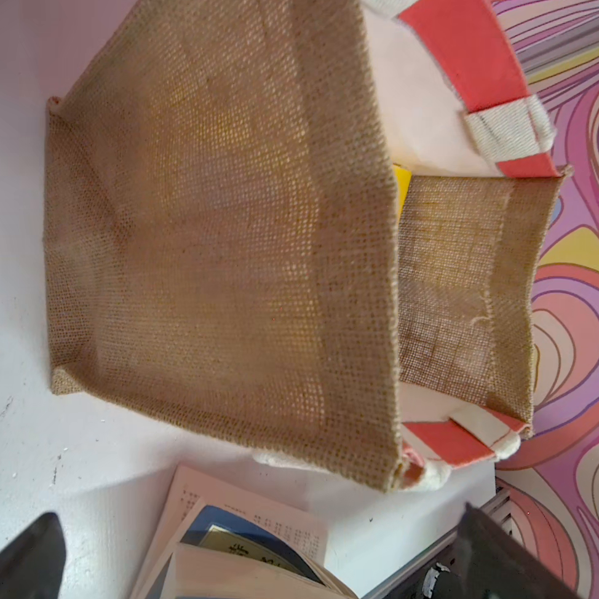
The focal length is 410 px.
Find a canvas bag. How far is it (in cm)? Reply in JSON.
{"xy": [249, 297], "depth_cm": 15.8}
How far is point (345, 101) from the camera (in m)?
0.124
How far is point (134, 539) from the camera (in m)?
0.311
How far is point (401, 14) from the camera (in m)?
0.183
